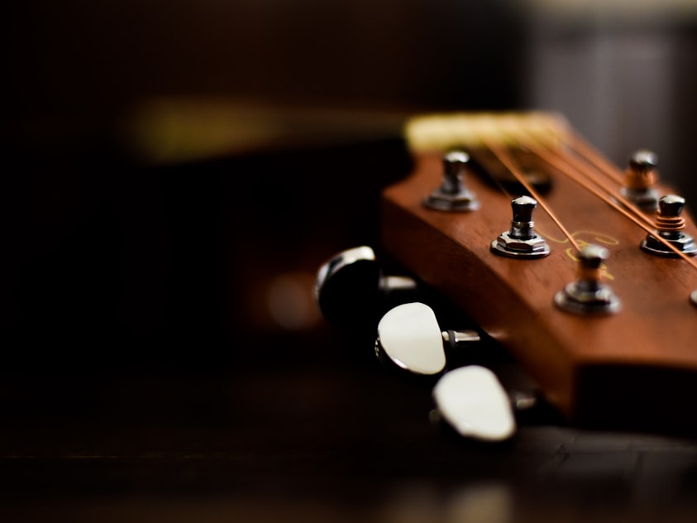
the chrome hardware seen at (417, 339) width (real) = 0.018 metres
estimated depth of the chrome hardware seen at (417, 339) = 0.312 metres
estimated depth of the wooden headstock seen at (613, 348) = 0.274 metres
